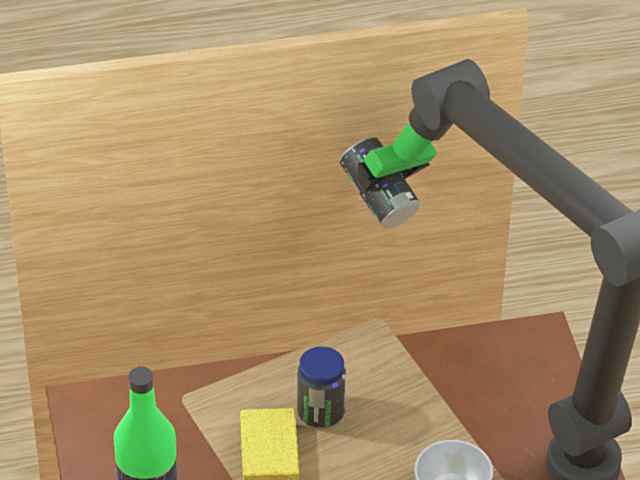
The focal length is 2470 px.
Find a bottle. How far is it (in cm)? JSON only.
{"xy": [144, 435], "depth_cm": 303.9}
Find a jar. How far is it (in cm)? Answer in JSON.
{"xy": [321, 387], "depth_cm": 327.0}
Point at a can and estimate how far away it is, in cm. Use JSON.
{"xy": [385, 193], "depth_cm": 349.7}
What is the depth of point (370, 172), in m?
3.46
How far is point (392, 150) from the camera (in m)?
3.47
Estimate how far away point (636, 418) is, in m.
4.21
